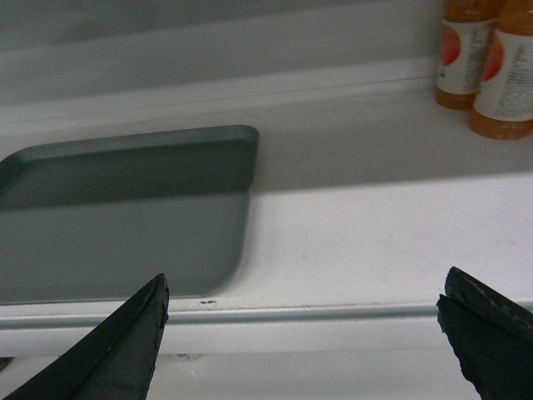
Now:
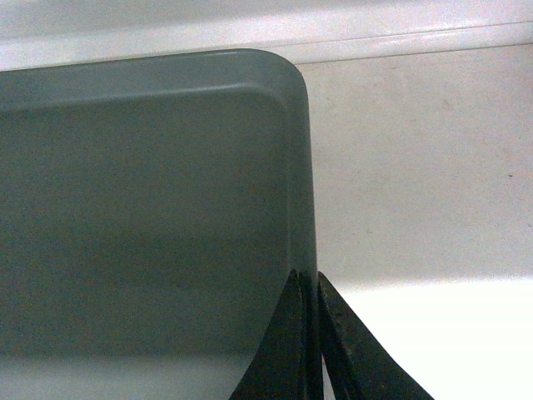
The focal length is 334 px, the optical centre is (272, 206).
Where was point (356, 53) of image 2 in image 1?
[301, 96]
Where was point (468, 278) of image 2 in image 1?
[349, 187]
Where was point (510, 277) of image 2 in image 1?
[372, 185]
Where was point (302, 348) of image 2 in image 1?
on the gripper
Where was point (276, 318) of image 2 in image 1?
on the gripper
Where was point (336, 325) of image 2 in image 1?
on the gripper
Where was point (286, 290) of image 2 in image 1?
on the gripper
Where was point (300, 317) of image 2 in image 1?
on the gripper
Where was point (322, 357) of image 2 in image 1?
on the gripper
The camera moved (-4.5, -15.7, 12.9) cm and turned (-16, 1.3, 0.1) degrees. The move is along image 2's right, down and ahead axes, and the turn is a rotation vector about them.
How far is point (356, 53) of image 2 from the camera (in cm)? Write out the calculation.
In image 1: (301, 96)
Lens distortion: small
Corrected for the turn = (301, 96) rotated by (16, -1.3, -0.1) degrees = (297, -21)
Shift in y = -21 − 53 = -74 px
Pixels from centre = -21 − 206 = -227 px
Depth = (focal length × move down − pixels from centre × move ahead) ÷ shift = (334 × (-15.7) − (-227) × 12.9) ÷ (-74) = (-5243.8 − (-2928.3)) ÷ (-74) = -2315.5 ÷ (-74) = 31.3 cm
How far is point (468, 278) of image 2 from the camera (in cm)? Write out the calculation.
In image 1: (349, 187)
Lens distortion: small
Corrected for the turn = (349, 187) rotated by (16, -1.3, -0.1) degrees = (345, 90)
Shift in y = 90 − 278 = -188 px
Pixels from centre = 90 − 206 = -116 px
Depth = (focal length × move down − pixels from centre × move ahead) ÷ shift = (334 × (-15.7) − (-116) × 12.9) ÷ (-188) = (-5243.8 − (-1496.4)) ÷ (-188) = -3747.4 ÷ (-188) = 19.9 cm
